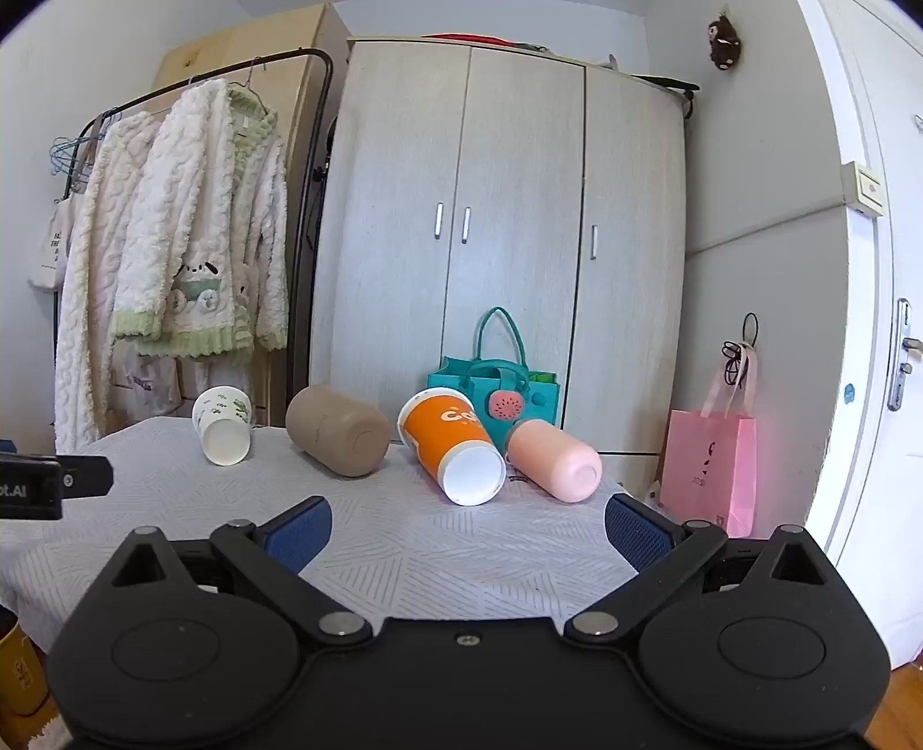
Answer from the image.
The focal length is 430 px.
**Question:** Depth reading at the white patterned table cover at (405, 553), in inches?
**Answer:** The camera is 11.1 inches from the white patterned table cover at (405, 553).

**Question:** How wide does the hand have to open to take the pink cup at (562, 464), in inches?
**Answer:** Roughly 2.2 inches.

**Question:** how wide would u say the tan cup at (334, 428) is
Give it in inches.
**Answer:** 2.7 inches wide.

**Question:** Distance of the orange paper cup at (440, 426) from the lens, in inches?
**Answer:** The orange paper cup at (440, 426) sits about 16.0 inches away.

